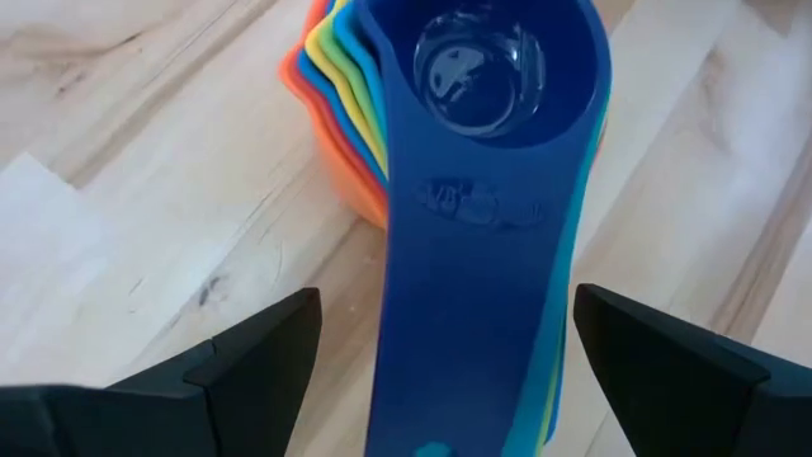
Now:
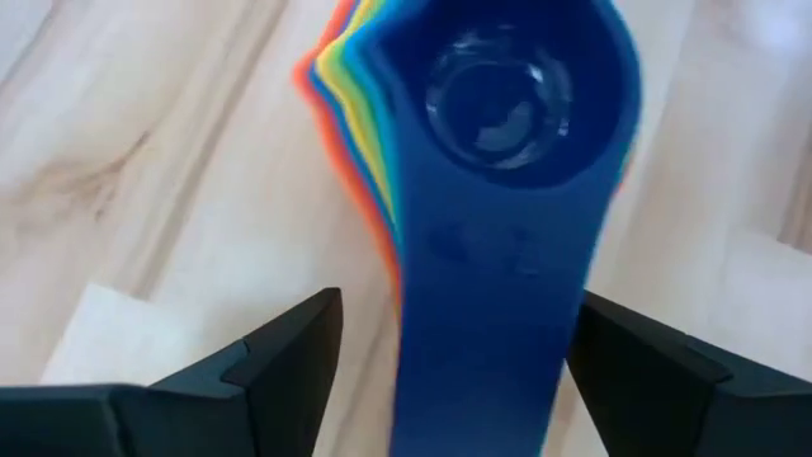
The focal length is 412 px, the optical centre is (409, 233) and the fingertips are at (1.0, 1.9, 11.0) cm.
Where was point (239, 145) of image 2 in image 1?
[225, 74]
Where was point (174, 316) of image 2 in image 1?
[100, 212]
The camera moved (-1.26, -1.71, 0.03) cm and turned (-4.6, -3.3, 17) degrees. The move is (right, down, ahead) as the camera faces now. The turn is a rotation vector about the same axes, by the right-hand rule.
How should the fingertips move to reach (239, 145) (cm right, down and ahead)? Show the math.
In image 1: (225, 74)
Lens distortion: small
With the camera's turn undone = (225, 74) rotated by (4.6, 3.3, -17) degrees = (205, 99)
Shift in y = 99 - 145 = -46 px
Pixels from centre = 99 - 233 = -134 px
Depth = (focal length × move down - pixels from centre × move ahead) / shift = (412 × (-1.71) - (-134) × 0.03) / (-46) = (-704.52 - (-4.02)) / (-46) = -700.5 / (-46) = 15.2 cm
Right of the camera = (x - centre x) × depth / focal length = (239 - 409) × 15.2 / 412 = -6.3 cm
Down from the camera = (y - centre y) × depth / focal length = (145 - 233) × 15.2 / 412 = -3.2 cm
From the fingertips = (right, down, depth) - fingertips = (-6.3, -3.2, 15.2) - (1.0, 1.9, 11.0) = (-7.3, -5.1, 4.2) cm
Would closing now pinch that exact spot? no
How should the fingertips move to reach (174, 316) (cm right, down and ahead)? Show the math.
In image 1: (100, 212)
Lens distortion: small
With the camera's turn undone = (100, 212) rotated by (4.6, 3.3, -17) degrees = (138, 265)
Shift in y = 265 - 316 = -51 px
Pixels from centre = 265 - 233 = 32 px
Depth = (focal length × move down - pixels from centre × move ahead) / shift = (412 × (-1.71) - 32 × 0.03) / (-51) = (-704.52 - 0.96) / (-51) = -705.48 / (-51) = 13.8 cm
Right of the camera = (x - centre x) × depth / focal length = (174 - 409) × 13.8 / 412 = -7.9 cm
Down from the camera = (y - centre y) × depth / focal length = (316 - 233) × 13.8 / 412 = 2.8 cm
From the fingertips = (right, down, depth) - fingertips = (-7.9, 2.8, 13.8) - (1.0, 1.9, 11.0) = (-8.9, 0.9, 2.8) cm
Would closing now pinch that exact spot? no
